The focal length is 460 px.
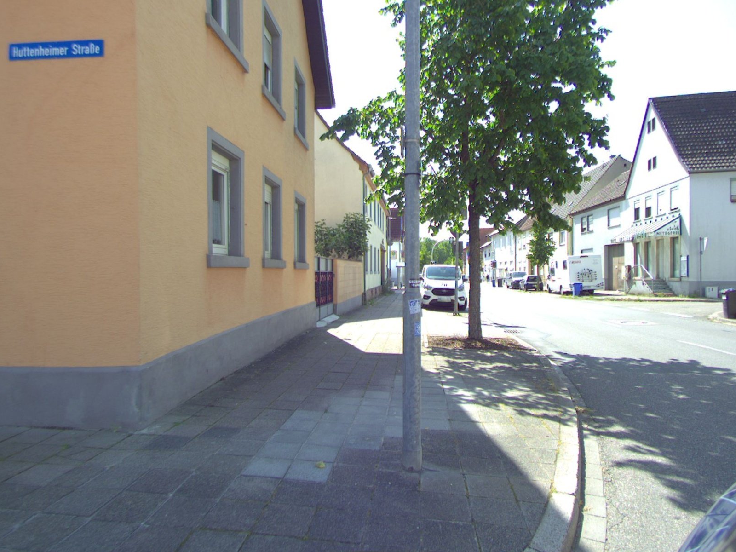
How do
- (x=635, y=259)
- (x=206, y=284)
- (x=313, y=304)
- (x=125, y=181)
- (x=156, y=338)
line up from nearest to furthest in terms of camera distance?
(x=125, y=181), (x=156, y=338), (x=206, y=284), (x=313, y=304), (x=635, y=259)

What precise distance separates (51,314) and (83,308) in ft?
0.95

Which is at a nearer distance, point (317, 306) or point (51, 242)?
point (51, 242)

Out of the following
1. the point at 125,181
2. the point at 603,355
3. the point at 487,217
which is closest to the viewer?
the point at 125,181

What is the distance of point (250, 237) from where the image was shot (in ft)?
23.1

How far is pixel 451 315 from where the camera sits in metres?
16.5

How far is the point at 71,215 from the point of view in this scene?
4036 mm

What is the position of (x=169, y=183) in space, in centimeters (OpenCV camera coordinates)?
(-198, -89, 455)

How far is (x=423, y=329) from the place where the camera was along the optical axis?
39.7 ft

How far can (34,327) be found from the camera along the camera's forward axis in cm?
405

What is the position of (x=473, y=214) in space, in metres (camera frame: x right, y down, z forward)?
(2.20, -1.25, 9.54)

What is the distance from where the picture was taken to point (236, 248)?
261 inches

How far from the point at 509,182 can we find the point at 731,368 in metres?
4.91

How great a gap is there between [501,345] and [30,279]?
7.55 metres

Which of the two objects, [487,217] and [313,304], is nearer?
[487,217]

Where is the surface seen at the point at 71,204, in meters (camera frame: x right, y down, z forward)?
(-2.64, -0.61, 4.05)

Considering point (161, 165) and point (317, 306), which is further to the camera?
point (317, 306)

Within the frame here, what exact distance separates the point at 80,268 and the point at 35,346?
776 mm

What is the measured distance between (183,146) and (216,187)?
183cm

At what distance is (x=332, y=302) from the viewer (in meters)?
15.3

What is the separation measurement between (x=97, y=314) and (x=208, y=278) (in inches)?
61.6

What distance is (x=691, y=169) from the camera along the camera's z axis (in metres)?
25.7

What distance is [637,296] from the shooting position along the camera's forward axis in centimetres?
2530
